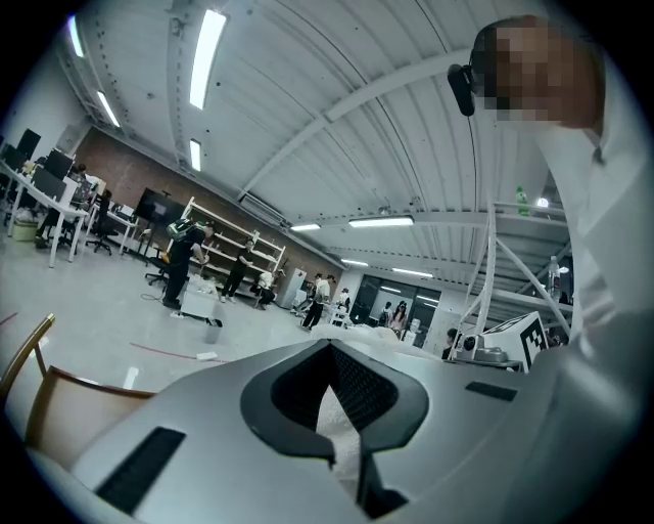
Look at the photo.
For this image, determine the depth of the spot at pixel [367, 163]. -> About 1.83 m from the camera.
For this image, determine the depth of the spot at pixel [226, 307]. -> About 2.93 m from the camera.
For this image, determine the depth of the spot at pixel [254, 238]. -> About 4.17 m from the camera.
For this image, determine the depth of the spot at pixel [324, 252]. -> About 5.73 m from the camera.
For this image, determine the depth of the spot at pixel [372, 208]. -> About 2.74 m from the camera.
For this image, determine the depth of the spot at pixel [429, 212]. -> About 2.14 m from the camera.
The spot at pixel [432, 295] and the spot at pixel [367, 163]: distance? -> Roughly 4.43 m.
